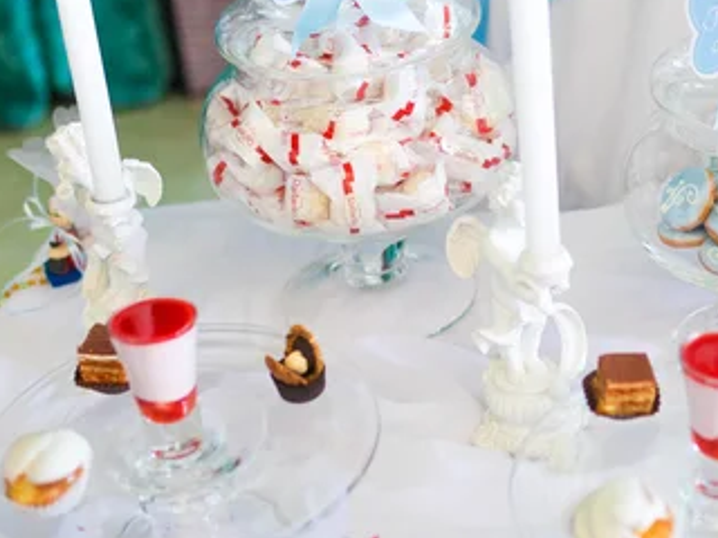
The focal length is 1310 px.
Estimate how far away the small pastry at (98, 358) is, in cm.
95.1
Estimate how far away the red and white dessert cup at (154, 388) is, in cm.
83.7
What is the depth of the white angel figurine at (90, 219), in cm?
109.8
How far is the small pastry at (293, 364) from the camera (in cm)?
97.0
